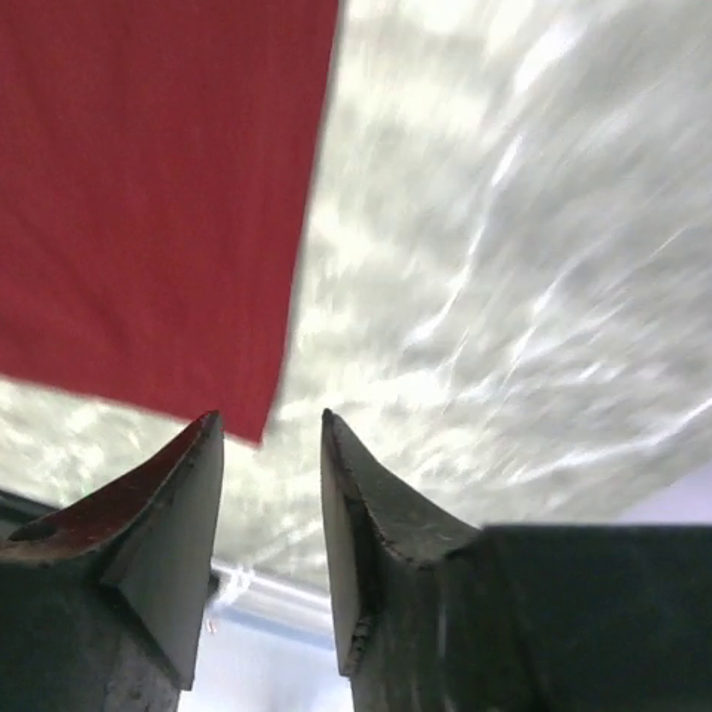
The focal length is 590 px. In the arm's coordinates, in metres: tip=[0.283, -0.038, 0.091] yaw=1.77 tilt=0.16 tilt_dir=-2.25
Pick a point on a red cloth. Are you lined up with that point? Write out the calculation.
Red cloth: at (57, 189)
Spot straight below the gripper: (302, 248)
Offset right in the image ≈ -0.087 m
Offset up in the image ≈ 0.020 m
Image right, in the arm's axes = (cos(yaw), sin(yaw)) = (cos(1.77), sin(1.77)) = (-0.198, 0.980)
Image up, in the arm's axes = (-sin(yaw), cos(yaw)) = (-0.980, -0.198)
Move = offset right · image right + offset up · image up = -0.087 · (-0.198, 0.980) + 0.020 · (-0.980, -0.198) = (-0.002, -0.089) m
New position = tip + move = (0.283, -0.038) + (-0.002, -0.089) = (0.281, -0.127) m
Distance to move = √((-0.002)² + (-0.089)²) = 0.089 m
Lined up (within 0.02 m)? 0.089 ≥ 0.02, so no
